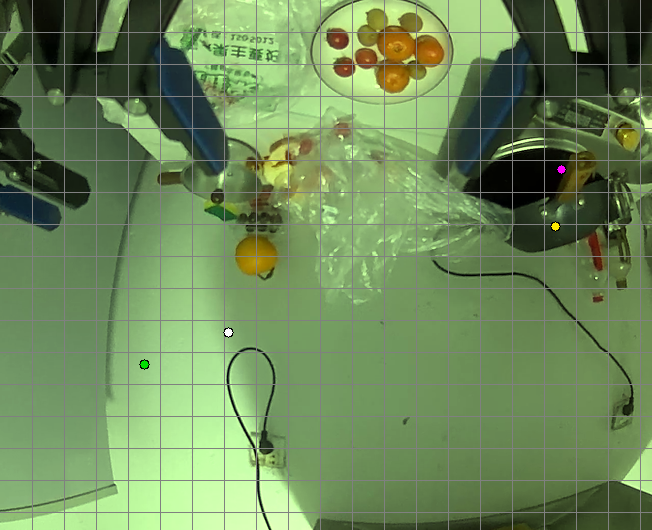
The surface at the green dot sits 78.7 centimeters from the camera.
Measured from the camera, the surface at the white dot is 76.9 centimeters away.
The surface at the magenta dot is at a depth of 38.8 centimeters.
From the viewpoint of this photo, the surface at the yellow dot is 45.3 centimeters away.
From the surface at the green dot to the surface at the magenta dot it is 110.8 centimeters.
